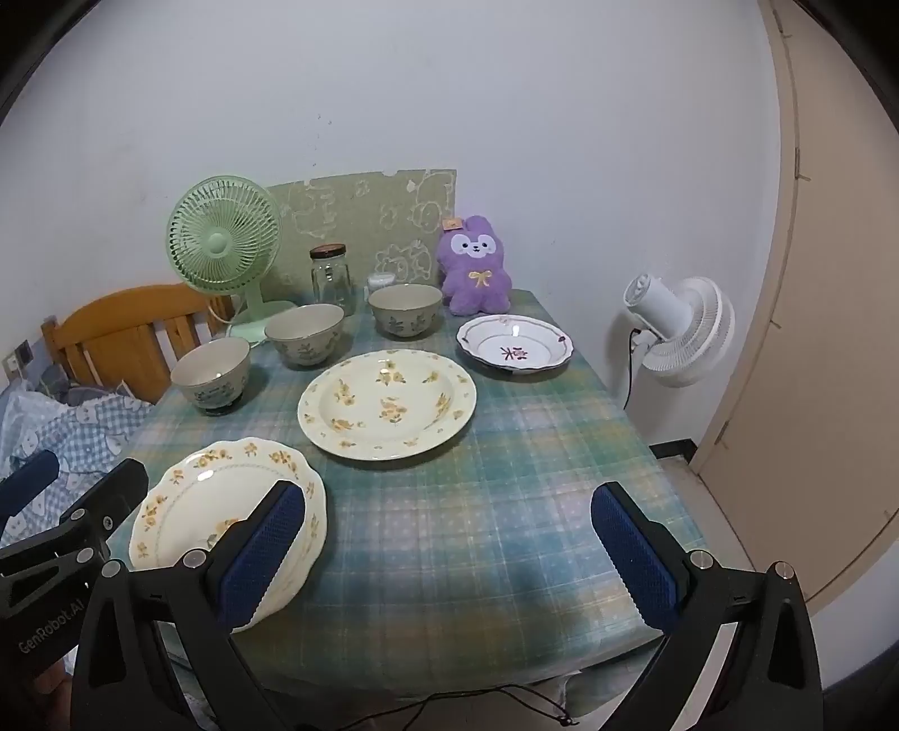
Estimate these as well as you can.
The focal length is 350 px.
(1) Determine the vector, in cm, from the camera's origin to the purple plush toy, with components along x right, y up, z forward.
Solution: [4.4, 25.5, 63.3]
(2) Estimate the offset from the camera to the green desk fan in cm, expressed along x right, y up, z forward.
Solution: [-35.9, 22.5, 43.8]
